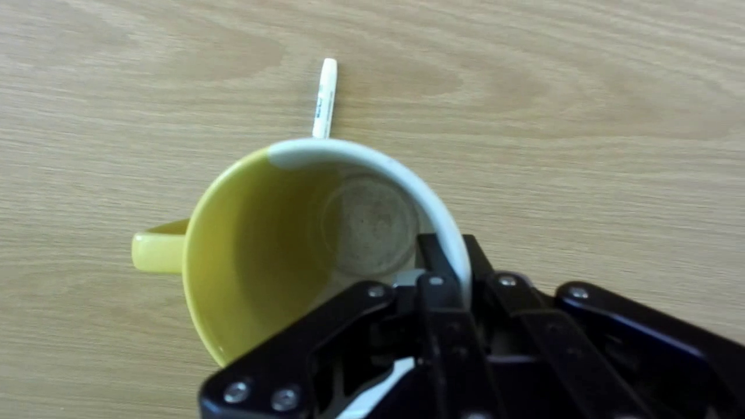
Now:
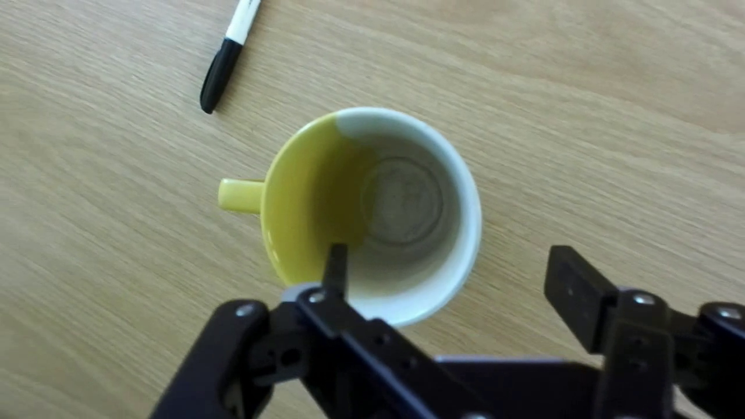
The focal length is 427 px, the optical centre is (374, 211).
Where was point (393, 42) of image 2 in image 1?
[455, 139]
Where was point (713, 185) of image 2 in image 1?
[711, 176]
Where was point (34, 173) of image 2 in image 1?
[144, 338]
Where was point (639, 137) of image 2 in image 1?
[657, 158]
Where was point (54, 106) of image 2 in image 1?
[143, 277]
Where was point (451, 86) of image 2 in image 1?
[511, 160]
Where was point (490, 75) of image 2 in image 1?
[540, 144]
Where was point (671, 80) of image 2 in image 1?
[673, 112]
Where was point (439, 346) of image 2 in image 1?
hidden
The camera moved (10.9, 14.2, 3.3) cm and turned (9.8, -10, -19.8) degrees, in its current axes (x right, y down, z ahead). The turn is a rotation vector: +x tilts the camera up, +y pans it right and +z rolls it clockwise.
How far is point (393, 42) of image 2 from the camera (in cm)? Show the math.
Match in image 1: (455, 139)
Lens distortion: small
Without the rotation = (455, 139) rotated by (-9.8, 10, 19.8) degrees = (541, 256)
Disparity in y = 256 - 42 = 214 px
Pixels from centre = 256 - 211 = 45 px
Depth = (focal length * move down - pixels from centre * move ahead) / disparity = (427 * 14.2 - 45 * 3.3) / 214 = (6063.4 - 148.5) / 214 = 5914.9 / 214 = 27.6 cm
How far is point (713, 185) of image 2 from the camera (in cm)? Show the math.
Match in image 1: (711, 176)
Lens distortion: small
Without the rotation = (711, 176) rotated by (-9.8, 10, 19.8) degrees = (840, 404)
Disparity in y = 404 - 185 = 219 px
Pixels from centre = 404 - 211 = 193 px
Depth = (focal length * move down - pixels from centre * move ahead) / disparity = (427 * 14.2 - 193 * 3.3) / 219 = (6063.4 - 636.9) / 219 = 5426.5 / 219 = 24.8 cm
